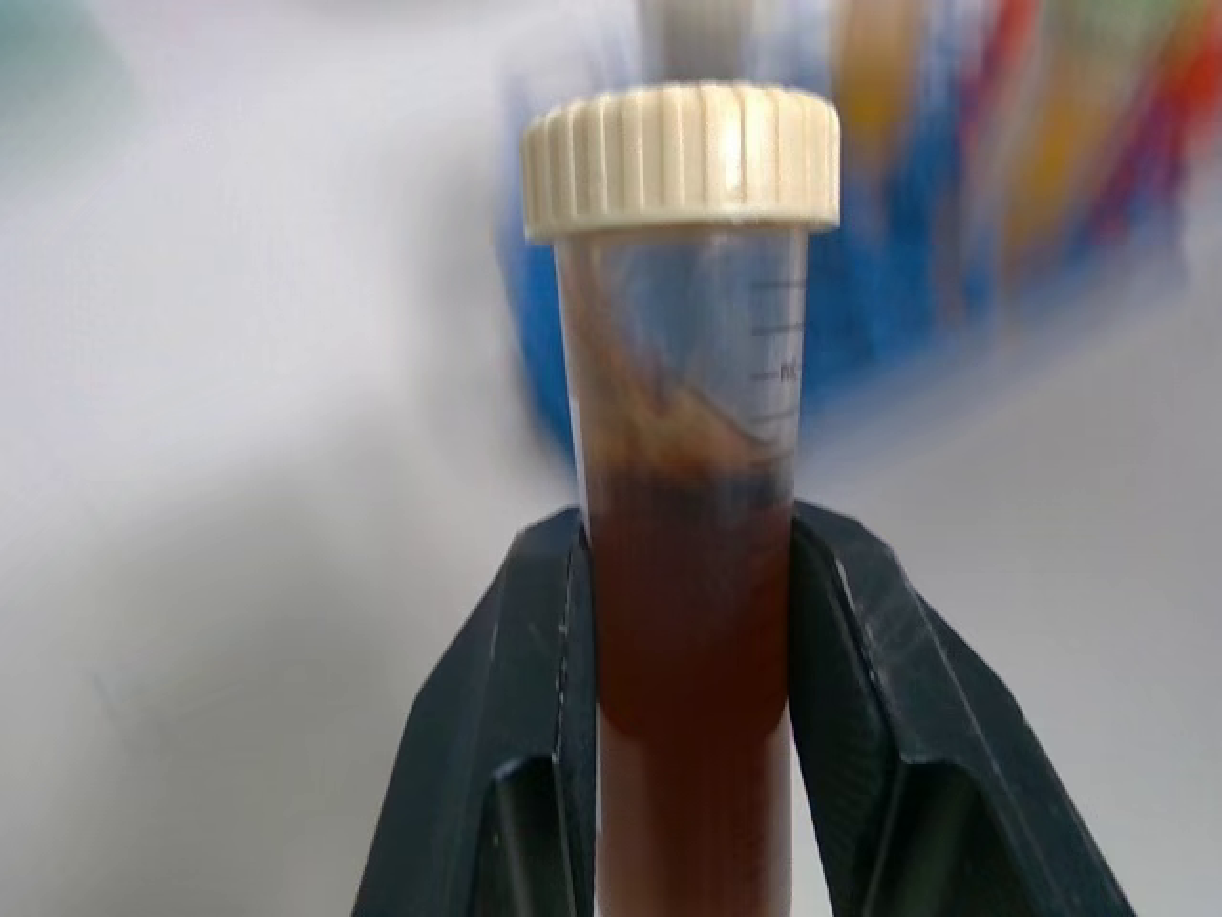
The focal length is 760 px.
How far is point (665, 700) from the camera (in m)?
0.083
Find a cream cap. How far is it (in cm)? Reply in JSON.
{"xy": [680, 153], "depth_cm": 6.7}
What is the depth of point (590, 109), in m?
0.069
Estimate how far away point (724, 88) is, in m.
0.067
